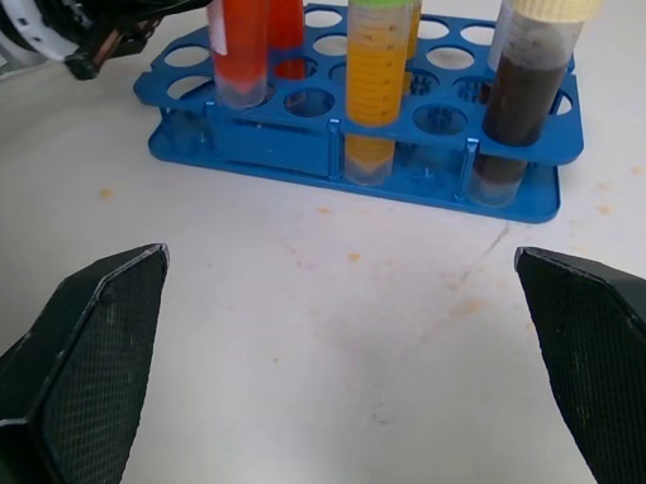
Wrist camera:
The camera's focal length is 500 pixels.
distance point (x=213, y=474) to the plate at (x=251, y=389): Not in view
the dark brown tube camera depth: 217 mm
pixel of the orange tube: (x=375, y=60)
